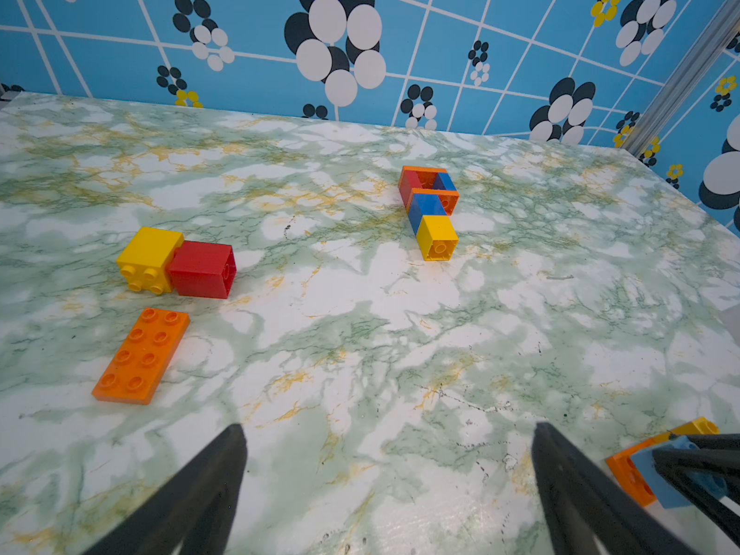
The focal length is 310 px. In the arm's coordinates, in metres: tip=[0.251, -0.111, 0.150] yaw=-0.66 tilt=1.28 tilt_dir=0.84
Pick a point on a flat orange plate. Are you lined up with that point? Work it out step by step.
Flat orange plate: at (141, 356)
Spot straight below the gripper: (333, 523)
Gap right in the image ≈ -0.146 m
Gap up in the image ≈ 0.083 m
Image right, in the arm's axes = (cos(yaw), sin(yaw)) = (cos(-0.66), sin(-0.66)) = (0.790, -0.613)
Image up, in the arm's axes = (-sin(yaw), cos(yaw)) = (0.613, 0.790)
Move = gap right × image right + gap up × image up = -0.146 × (0.790, -0.613) + 0.083 × (0.613, 0.790) = (-0.064, 0.155) m
New position = tip + move = (0.251, -0.111) + (-0.064, 0.155) = (0.187, 0.044) m
Length of the move = √((-0.064)² + 0.155²) = 0.168 m
Lined up (within 0.02 m)? 0.168 ≥ 0.02, so no
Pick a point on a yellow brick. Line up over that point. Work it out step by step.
Yellow brick: at (148, 258)
Spot straight below the gripper: (333, 523)
Gap right in the image ≈ -0.167 m
Gap up in the image ≈ 0.149 m
Image right, in the arm's axes = (cos(yaw), sin(yaw)) = (cos(-0.66), sin(-0.66)) = (0.790, -0.613)
Image up, in the arm's axes = (-sin(yaw), cos(yaw)) = (0.613, 0.790)
Move = gap right × image right + gap up × image up = -0.167 × (0.790, -0.613) + 0.149 × (0.613, 0.790) = (-0.041, 0.220) m
New position = tip + move = (0.251, -0.111) + (-0.041, 0.220) = (0.210, 0.109) m
Length of the move = √((-0.041)² + 0.220²) = 0.224 m
Lined up already (within 0.02 m)? 0.224 ≥ 0.02, so no
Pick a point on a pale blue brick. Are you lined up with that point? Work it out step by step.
Pale blue brick: at (663, 483)
Spot straight below the gripper: (333, 523)
Gap right in the image ≈ 0.221 m
Gap up in the image ≈ 0.021 m
Image right, in the arm's axes = (cos(yaw), sin(yaw)) = (cos(-0.66), sin(-0.66)) = (0.790, -0.613)
Image up, in the arm's axes = (-sin(yaw), cos(yaw)) = (0.613, 0.790)
Move = gap right × image right + gap up × image up = 0.221 × (0.790, -0.613) + 0.021 × (0.613, 0.790) = (0.187, -0.119) m
New position = tip + move = (0.251, -0.111) + (0.187, -0.119) = (0.438, -0.230) m
Length of the move = √(0.187² + (-0.119)²) = 0.222 m
Lined up (within 0.02 m)? 0.222 ≥ 0.02, so no
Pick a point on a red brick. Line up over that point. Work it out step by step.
Red brick: at (204, 269)
Spot straight below the gripper: (333, 523)
Gap right in the image ≈ -0.125 m
Gap up in the image ≈ 0.148 m
Image right, in the arm's axes = (cos(yaw), sin(yaw)) = (cos(-0.66), sin(-0.66)) = (0.790, -0.613)
Image up, in the arm's axes = (-sin(yaw), cos(yaw)) = (0.613, 0.790)
Move = gap right × image right + gap up × image up = -0.125 × (0.790, -0.613) + 0.148 × (0.613, 0.790) = (-0.008, 0.194) m
New position = tip + move = (0.251, -0.111) + (-0.008, 0.194) = (0.243, 0.083) m
Length of the move = √((-0.008)² + 0.194²) = 0.194 m
Lined up already (within 0.02 m)? 0.194 ≥ 0.02, so no
